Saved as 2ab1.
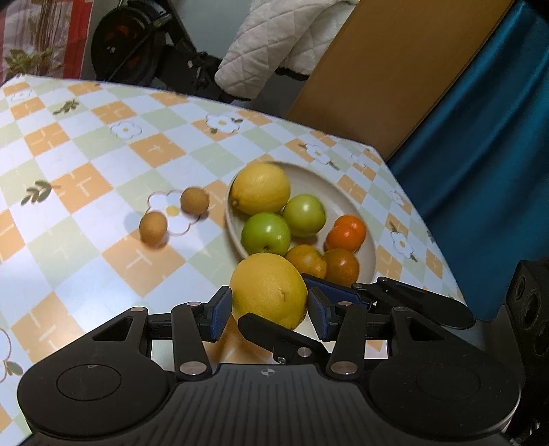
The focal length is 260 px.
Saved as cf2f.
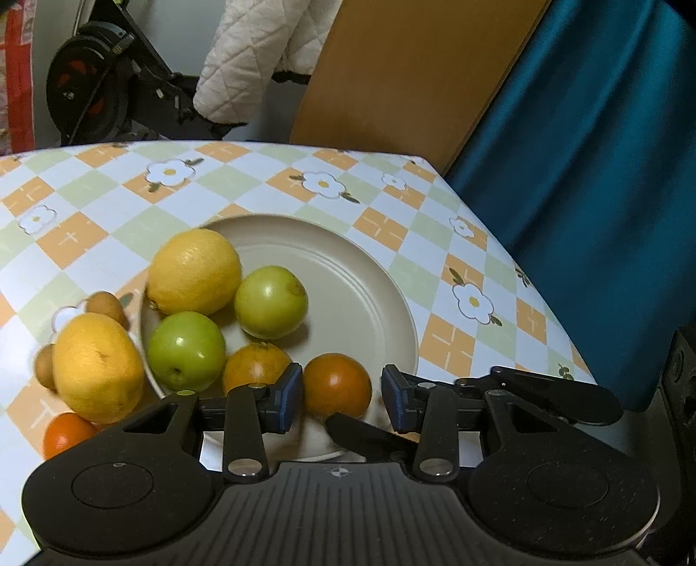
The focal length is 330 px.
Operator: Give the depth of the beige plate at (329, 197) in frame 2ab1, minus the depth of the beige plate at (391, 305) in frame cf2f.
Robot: 9.1 cm.
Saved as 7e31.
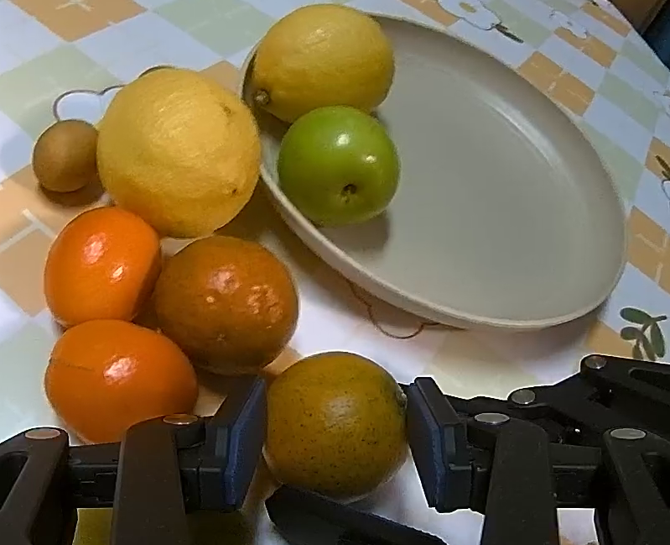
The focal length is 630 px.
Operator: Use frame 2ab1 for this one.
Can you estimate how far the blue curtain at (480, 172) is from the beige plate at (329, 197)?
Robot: Approximately 46.7 cm.
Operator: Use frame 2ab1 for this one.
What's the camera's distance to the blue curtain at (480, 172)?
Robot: Approximately 46.0 cm.
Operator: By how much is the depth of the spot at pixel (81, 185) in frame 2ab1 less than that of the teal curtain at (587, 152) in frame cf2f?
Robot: 17.6 cm.
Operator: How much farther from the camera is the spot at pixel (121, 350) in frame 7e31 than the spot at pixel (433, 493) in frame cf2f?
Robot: 10.9 cm.
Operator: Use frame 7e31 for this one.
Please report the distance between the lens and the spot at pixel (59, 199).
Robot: Approximately 22.0 cm.
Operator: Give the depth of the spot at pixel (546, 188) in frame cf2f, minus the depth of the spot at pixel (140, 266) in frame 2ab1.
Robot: 26.7 cm.
